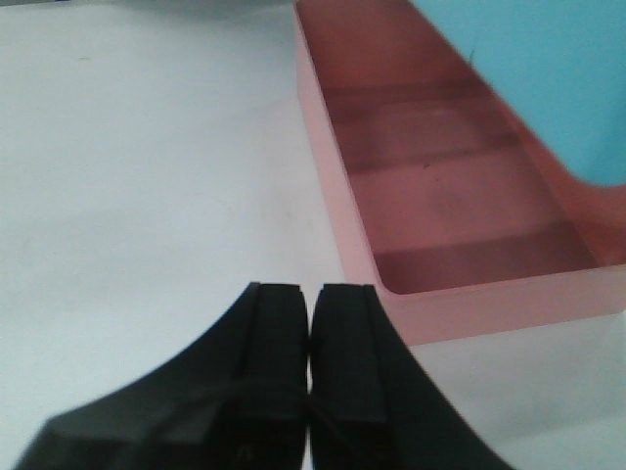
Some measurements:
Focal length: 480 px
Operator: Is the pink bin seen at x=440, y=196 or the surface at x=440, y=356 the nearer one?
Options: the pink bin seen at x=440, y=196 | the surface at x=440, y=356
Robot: the surface at x=440, y=356
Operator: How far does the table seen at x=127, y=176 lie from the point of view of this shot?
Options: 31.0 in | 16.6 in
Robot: 16.6 in
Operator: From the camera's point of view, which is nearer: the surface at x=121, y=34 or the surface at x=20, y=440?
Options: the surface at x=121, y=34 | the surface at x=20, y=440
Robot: the surface at x=20, y=440
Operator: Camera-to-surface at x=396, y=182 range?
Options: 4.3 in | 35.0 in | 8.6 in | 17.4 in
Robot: 17.4 in
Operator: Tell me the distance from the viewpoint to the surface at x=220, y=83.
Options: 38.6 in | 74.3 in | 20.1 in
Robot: 20.1 in
